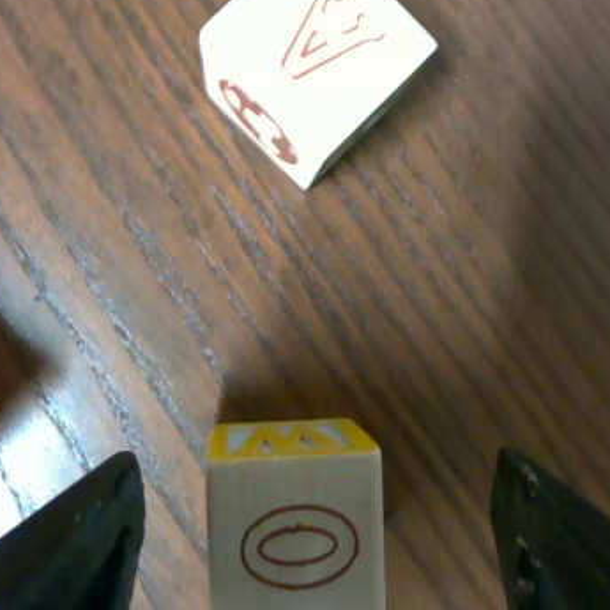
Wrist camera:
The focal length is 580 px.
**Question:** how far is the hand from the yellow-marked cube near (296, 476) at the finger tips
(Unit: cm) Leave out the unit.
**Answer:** 0.7

